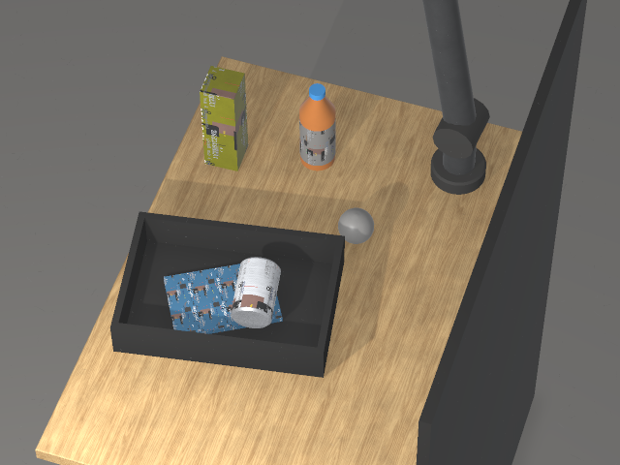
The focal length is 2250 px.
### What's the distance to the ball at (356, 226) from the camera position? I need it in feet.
13.5

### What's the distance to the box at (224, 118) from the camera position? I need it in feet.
13.6

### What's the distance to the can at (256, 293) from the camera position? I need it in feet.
13.1

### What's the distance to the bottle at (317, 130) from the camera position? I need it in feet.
13.7

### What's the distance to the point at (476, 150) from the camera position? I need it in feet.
13.9

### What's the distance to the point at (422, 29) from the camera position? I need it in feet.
18.7

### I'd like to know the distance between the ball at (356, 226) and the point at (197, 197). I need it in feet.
1.1

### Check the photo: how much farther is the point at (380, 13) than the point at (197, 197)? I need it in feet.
4.9

